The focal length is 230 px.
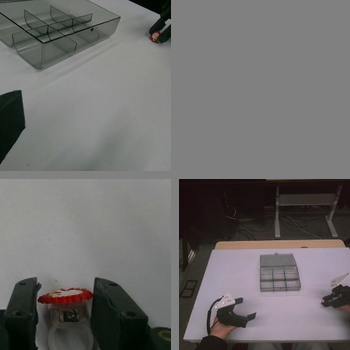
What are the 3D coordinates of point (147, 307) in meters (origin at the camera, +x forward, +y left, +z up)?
(0.116, -0.029, -0.020)

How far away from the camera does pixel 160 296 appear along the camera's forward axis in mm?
118

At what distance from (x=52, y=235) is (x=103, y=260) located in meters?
0.03

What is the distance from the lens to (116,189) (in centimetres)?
13.4

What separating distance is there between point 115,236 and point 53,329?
57 mm

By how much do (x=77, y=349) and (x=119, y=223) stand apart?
0.221 feet

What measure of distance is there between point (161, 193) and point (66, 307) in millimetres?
83

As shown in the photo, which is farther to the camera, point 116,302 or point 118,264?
point 118,264

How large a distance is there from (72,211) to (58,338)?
67 mm

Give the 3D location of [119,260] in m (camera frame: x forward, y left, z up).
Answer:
(0.122, -0.016, 0.002)

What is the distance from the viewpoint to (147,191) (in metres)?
0.13

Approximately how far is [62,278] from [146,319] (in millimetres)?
56

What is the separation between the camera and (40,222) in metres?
0.13

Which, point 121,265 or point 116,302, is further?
point 121,265

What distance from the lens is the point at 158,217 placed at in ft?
0.43

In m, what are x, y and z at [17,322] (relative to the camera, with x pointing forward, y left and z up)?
(0.067, 0.020, -0.017)

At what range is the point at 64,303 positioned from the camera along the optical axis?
8.5cm

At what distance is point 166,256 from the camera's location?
0.408 ft

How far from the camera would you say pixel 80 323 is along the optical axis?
104mm

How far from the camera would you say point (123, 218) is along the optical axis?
5.09 inches
